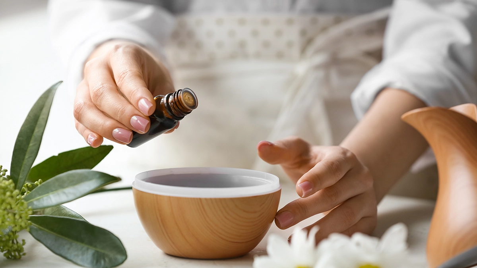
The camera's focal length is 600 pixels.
[request] Quick question, how long is the amber glass bottle at (167, 114) (centimetres)? Tell me briefly.
[reply] About 7.3 centimeters, I think.
[request] From the amber glass bottle at (167, 114), how far is the white plastic rim of bowl at (231, 182) (centimetres)? Answer in a sentence.
[reply] I'd say 8.4 centimeters.
[request] Give me the longest visible dimension of the white plastic rim of bowl at (231, 182). Give it in centimetres. Tell me briefly.
[reply] Around 12.4 centimeters, longest side.
